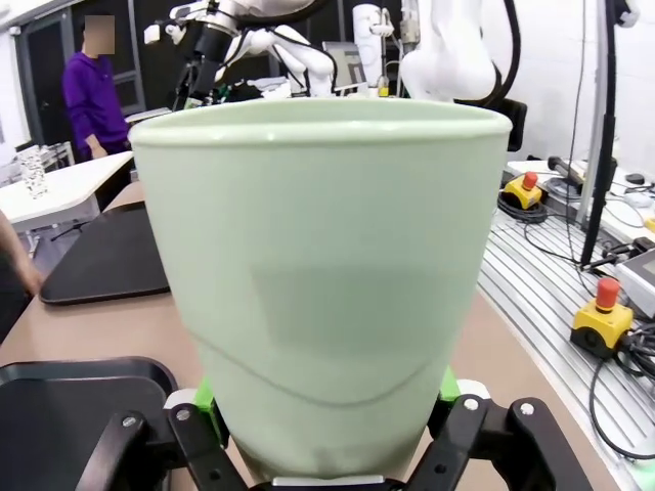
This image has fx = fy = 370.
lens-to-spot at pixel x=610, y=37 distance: 37.7 centimetres.
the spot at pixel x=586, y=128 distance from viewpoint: 216.3 centimetres.
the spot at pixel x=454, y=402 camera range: 10.1 centimetres.
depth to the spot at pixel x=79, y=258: 51.9 centimetres.
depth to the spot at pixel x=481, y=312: 36.5 centimetres.
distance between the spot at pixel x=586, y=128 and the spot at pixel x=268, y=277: 301.7 centimetres.
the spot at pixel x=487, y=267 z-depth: 67.8 centimetres.
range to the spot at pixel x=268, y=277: 6.0 centimetres.
